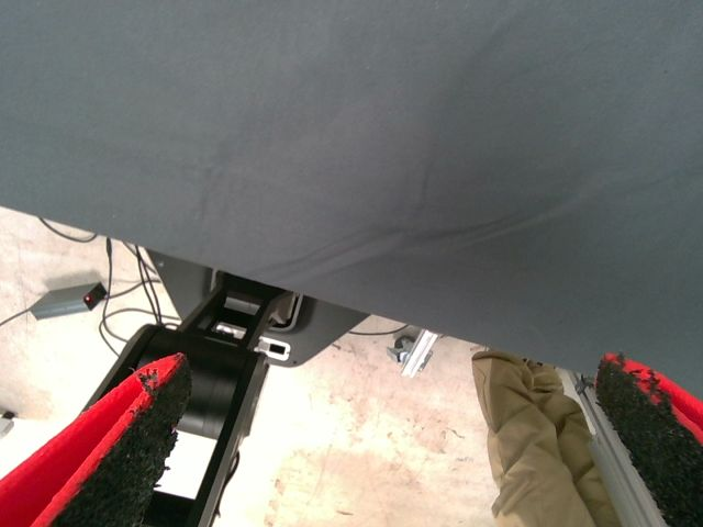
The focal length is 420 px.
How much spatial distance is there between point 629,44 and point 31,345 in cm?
170.1

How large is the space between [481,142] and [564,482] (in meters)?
0.976

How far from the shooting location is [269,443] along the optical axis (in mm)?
1593

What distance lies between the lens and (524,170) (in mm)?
228

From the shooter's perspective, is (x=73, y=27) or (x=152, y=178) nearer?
(x=73, y=27)

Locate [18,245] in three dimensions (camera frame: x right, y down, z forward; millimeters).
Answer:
(-973, -34, 1193)

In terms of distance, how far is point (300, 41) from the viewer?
204mm

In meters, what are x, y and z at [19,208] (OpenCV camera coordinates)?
(-0.209, -0.030, 0.258)

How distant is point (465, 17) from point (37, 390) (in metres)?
1.795

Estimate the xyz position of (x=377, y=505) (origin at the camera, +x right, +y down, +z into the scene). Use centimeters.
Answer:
(7.9, 103.6, 174.6)

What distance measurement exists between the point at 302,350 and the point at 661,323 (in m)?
0.830

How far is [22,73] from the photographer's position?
21.8 centimetres

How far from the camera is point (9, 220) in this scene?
45.72 inches

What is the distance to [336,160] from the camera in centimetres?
23.2

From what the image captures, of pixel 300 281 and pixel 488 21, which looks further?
pixel 300 281

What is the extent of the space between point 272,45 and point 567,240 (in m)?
0.195

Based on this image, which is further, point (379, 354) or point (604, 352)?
point (379, 354)

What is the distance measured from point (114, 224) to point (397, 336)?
1175mm

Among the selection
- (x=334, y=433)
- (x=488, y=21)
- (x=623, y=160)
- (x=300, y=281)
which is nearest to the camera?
(x=488, y=21)

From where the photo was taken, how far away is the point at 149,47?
0.684 feet

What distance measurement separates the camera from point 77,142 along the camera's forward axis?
0.770 feet

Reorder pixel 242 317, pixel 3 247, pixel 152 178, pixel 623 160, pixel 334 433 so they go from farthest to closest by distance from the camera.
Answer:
pixel 334 433
pixel 3 247
pixel 242 317
pixel 152 178
pixel 623 160

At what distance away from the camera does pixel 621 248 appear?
9.76 inches
